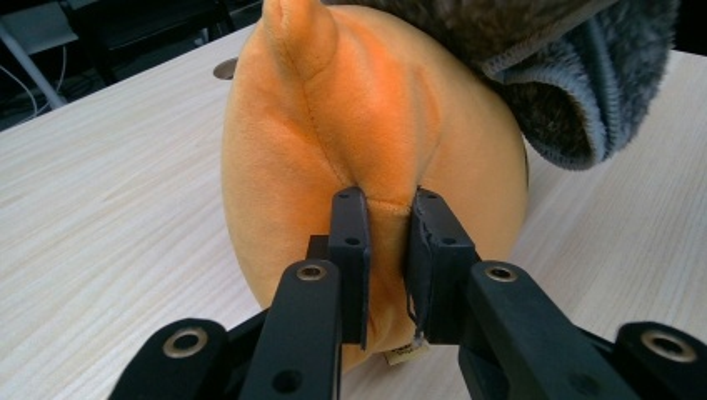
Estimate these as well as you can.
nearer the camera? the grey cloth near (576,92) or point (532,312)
point (532,312)
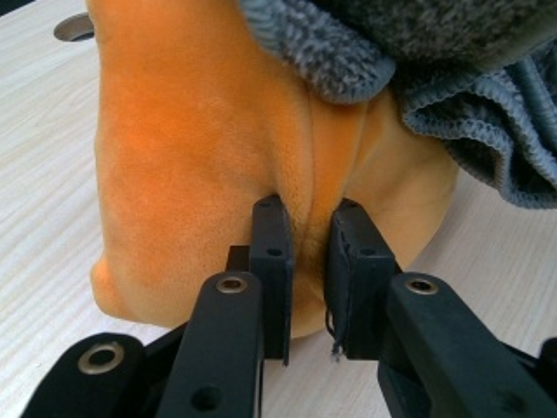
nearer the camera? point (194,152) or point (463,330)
point (463,330)
